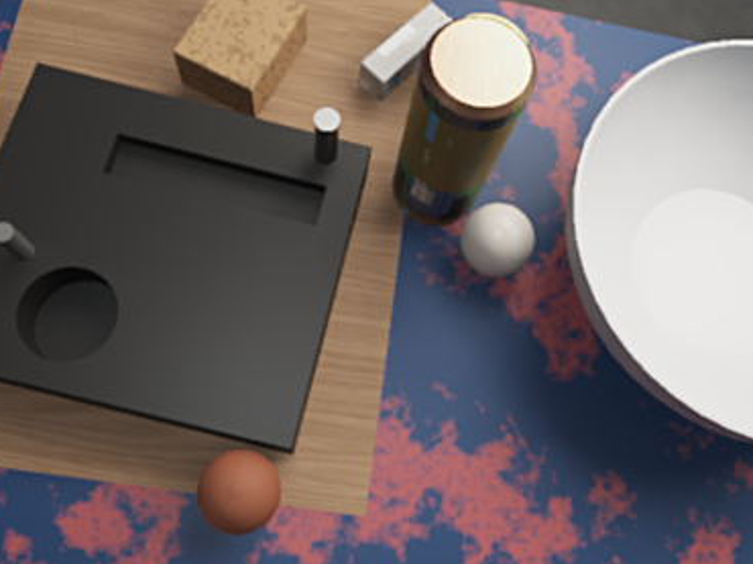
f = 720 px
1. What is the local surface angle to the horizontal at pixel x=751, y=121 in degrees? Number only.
42
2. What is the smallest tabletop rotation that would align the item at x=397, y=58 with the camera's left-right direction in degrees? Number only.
46
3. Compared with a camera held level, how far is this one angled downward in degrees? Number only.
72
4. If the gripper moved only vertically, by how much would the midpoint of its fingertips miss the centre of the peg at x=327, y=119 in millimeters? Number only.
210
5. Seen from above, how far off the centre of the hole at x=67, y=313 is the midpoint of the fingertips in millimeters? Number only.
185
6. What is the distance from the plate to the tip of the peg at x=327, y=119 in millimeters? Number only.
38
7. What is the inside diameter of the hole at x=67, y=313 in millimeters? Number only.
51
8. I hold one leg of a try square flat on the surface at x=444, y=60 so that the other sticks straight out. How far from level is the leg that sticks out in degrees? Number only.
90
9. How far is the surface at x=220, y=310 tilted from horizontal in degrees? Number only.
0
